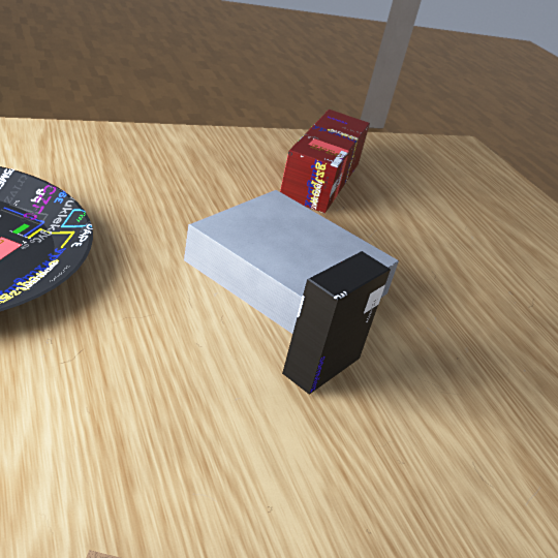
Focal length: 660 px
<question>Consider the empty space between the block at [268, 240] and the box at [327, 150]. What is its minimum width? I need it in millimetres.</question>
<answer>roughly 49 millimetres</answer>
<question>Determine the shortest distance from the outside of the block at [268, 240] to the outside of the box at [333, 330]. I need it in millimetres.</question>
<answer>roughly 4 millimetres</answer>
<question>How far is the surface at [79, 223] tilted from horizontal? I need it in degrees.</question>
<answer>roughly 33°</answer>
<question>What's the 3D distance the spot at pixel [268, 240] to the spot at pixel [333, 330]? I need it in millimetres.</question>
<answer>roughly 130 millimetres</answer>
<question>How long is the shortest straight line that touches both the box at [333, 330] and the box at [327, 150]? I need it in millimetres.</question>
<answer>roughly 186 millimetres</answer>
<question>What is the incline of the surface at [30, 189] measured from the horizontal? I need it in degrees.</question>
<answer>roughly 32°</answer>
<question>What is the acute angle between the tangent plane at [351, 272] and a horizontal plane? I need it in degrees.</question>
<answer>roughly 0°</answer>
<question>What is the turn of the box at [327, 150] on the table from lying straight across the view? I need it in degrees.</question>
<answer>roughly 70°</answer>
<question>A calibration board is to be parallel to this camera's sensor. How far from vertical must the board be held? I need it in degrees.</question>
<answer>roughly 35°</answer>
